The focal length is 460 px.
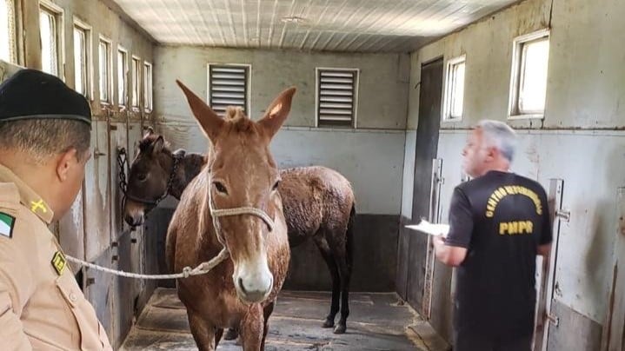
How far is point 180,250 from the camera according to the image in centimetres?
233

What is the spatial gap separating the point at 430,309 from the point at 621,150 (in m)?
2.70

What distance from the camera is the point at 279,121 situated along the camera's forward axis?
1949 mm

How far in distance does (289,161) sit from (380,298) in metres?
1.87

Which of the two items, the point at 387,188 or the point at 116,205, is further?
the point at 387,188

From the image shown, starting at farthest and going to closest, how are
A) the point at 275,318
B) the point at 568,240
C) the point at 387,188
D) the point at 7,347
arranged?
the point at 387,188, the point at 275,318, the point at 568,240, the point at 7,347

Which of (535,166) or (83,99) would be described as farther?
(535,166)

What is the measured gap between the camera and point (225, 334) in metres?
3.94

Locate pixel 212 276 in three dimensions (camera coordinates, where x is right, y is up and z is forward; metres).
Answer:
(-0.45, -0.46, 2.07)

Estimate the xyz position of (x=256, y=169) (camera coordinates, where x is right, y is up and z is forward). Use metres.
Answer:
(-0.20, 0.02, 1.67)

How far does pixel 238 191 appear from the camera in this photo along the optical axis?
5.33 feet

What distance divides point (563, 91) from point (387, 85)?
2956 millimetres

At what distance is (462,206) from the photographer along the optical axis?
1.83 m

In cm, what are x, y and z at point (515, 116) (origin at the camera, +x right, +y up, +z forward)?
(129, 37, 292)

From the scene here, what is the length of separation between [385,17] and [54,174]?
3068 millimetres

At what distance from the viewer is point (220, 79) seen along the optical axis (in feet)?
17.0

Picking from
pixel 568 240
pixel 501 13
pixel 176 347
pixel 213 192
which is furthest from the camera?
pixel 176 347

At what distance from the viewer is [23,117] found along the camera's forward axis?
0.79 meters

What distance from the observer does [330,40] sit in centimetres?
454

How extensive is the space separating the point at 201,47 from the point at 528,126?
360cm

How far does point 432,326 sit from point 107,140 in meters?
3.17

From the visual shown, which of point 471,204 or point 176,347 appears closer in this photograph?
point 471,204

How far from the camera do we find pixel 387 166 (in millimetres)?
5336
